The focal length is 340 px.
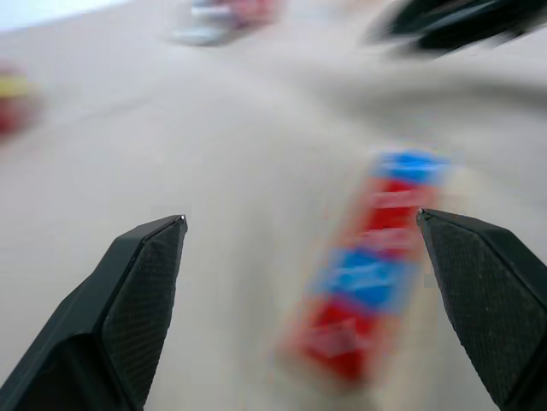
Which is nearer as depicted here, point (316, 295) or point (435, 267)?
point (435, 267)

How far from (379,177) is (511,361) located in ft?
0.529

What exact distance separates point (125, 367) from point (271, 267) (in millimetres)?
116

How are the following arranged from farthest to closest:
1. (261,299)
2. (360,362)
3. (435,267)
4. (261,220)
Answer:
1. (261,220)
2. (261,299)
3. (360,362)
4. (435,267)

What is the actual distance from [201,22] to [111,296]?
431 millimetres

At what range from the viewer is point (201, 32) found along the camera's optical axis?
0.420 meters

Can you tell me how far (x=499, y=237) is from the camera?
0.071 metres

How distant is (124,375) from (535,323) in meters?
0.074

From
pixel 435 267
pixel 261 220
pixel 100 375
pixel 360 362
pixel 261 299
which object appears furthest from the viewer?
pixel 261 220

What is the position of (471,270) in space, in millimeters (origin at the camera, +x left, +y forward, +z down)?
(-44, 75, 14)

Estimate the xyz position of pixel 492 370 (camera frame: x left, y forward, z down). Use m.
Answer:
(-0.044, 0.067, 0.033)

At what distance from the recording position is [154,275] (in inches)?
2.96

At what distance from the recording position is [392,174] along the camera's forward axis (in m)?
0.213

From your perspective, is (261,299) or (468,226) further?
(261,299)

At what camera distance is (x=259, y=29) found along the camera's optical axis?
17.86 inches

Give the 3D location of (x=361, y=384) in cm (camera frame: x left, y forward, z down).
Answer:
(-3.5, 13.2, 7.1)

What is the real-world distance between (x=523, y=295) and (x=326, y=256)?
0.121 m

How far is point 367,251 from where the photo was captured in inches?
6.67

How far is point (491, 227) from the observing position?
75 millimetres

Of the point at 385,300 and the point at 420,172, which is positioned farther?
the point at 420,172

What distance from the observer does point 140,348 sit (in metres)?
0.068

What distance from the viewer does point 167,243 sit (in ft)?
0.281

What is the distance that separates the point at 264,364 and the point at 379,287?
6.2 cm
